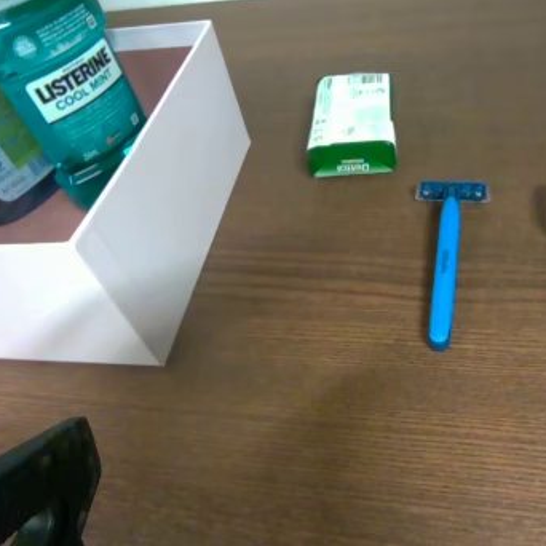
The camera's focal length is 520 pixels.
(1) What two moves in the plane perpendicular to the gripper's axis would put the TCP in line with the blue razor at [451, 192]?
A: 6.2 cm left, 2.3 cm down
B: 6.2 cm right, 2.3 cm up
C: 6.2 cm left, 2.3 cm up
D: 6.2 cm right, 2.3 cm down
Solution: D: 6.2 cm right, 2.3 cm down
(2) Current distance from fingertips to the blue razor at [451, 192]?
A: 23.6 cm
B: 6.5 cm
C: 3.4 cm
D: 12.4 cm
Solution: A: 23.6 cm
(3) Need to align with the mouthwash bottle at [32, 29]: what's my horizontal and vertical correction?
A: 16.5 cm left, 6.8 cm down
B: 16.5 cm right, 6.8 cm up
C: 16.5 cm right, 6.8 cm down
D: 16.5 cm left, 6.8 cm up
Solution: D: 16.5 cm left, 6.8 cm up
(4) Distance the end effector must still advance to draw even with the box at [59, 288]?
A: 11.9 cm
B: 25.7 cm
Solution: A: 11.9 cm
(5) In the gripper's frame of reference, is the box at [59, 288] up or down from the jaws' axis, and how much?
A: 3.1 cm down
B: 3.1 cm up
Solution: A: 3.1 cm down
